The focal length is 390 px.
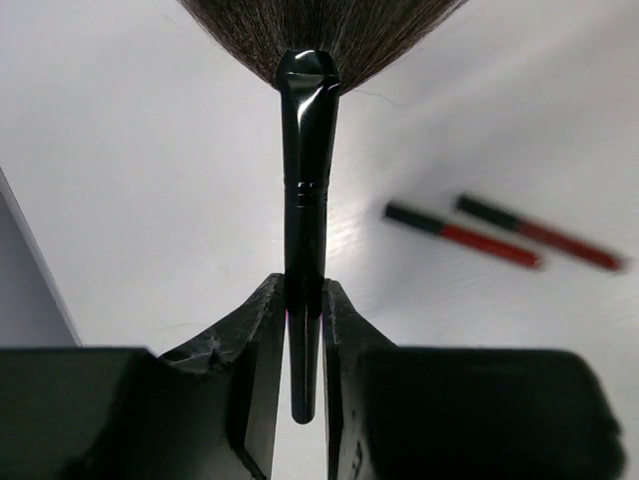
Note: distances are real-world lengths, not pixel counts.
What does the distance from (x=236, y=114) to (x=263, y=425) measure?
0.254 metres

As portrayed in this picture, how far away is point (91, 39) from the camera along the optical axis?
316 mm

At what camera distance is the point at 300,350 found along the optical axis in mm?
144

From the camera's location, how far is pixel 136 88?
312 millimetres

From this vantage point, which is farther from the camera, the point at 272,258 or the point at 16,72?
the point at 16,72

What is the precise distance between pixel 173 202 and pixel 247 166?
0.070 meters

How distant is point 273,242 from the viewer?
29.8cm

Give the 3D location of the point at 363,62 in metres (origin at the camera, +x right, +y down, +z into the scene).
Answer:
(0.012, -0.050, 0.108)

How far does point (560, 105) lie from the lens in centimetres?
24.3

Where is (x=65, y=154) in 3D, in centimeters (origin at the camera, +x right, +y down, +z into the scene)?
(-21.9, -7.7, 33.5)

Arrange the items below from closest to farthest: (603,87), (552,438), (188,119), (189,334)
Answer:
(552,438) < (603,87) < (188,119) < (189,334)

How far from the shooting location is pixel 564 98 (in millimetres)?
242

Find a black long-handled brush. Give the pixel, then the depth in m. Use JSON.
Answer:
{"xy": [305, 180], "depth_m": 0.118}

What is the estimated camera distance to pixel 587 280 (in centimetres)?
25.1

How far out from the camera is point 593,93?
238mm

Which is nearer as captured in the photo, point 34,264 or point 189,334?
point 189,334

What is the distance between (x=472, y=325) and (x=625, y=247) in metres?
0.105

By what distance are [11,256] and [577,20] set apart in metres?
0.502
